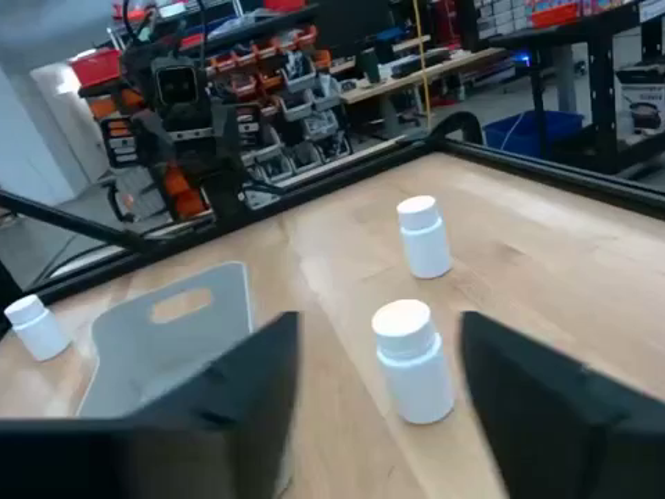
Input: Checking: how far is the surface at (143, 67) from the bottle @ (413, 362)?
Output: About 49.4 centimetres.
Input: Does the camera see the surface at (306, 376) from a shorter distance than the surface at (344, 473)? True or false?
Output: False.
Input: Find out if the bottle @ (413, 362) is farther than 37 centimetres from the camera
True or false?
Output: False.
Input: Check which of the surface at (143, 67) and the surface at (3, 157) is farther from the camera.
Output: The surface at (3, 157).
Input: Depth-wise, the surface at (10, 165) or the surface at (585, 466): which comes first?
Output: The surface at (585, 466).
